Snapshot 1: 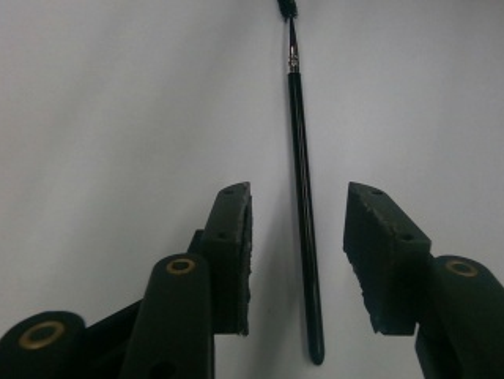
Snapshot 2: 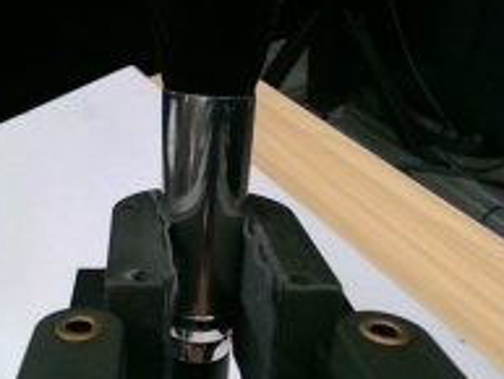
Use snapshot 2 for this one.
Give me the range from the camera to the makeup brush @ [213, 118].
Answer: 84 mm
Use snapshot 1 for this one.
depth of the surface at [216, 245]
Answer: 74 mm
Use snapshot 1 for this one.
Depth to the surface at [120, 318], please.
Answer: 68 mm
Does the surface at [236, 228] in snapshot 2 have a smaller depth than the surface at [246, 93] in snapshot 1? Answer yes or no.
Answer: yes
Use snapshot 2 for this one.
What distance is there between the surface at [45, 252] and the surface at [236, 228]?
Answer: 348 mm
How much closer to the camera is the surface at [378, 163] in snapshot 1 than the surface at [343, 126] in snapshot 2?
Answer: 1508 mm
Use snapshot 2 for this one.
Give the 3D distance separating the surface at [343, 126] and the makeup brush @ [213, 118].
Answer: 1593 mm
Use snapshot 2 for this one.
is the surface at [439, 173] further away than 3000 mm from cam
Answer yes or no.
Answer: no
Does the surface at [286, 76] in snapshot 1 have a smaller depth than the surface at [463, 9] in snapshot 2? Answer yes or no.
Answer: yes
